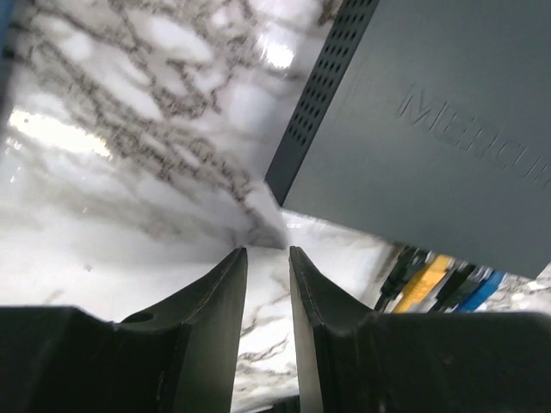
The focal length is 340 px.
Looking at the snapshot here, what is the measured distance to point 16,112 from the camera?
104mm

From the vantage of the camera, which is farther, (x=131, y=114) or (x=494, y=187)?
(x=494, y=187)

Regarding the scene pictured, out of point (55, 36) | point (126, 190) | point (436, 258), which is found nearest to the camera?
point (55, 36)

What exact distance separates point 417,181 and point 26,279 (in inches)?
6.15

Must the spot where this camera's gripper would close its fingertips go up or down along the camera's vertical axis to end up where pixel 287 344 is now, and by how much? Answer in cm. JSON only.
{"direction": "down", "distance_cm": 5.8}

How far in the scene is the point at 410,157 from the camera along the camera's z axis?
0.120 metres

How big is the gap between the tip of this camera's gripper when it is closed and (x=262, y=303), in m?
0.035

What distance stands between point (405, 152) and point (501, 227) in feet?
0.235

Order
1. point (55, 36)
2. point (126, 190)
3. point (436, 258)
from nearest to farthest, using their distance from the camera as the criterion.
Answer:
point (55, 36) < point (126, 190) < point (436, 258)

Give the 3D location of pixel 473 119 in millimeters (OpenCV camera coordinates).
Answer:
(70, -33, 119)

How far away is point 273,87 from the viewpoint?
0.121 metres

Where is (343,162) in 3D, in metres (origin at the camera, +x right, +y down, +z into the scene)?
(0.022, -0.016, 0.114)

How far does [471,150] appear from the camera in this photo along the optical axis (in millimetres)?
126

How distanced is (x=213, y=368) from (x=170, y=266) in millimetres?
71

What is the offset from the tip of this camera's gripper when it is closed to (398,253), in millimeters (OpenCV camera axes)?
(70, 4, 30)

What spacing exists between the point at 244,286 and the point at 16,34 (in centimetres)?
12.1

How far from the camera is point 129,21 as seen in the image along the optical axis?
10.1 centimetres

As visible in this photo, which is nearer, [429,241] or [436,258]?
[429,241]

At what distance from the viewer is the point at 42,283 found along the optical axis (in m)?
0.134

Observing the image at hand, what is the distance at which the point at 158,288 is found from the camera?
0.150m

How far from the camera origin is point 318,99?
111 mm

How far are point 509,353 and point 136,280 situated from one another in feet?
0.463

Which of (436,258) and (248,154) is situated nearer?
(248,154)

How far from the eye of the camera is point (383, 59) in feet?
0.330

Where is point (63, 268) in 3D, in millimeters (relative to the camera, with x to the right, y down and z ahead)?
(-86, 23, 133)

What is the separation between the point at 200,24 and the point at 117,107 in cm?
3.8

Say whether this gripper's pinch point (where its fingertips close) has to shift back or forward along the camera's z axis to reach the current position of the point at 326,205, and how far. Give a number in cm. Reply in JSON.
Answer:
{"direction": "back", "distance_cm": 2.9}
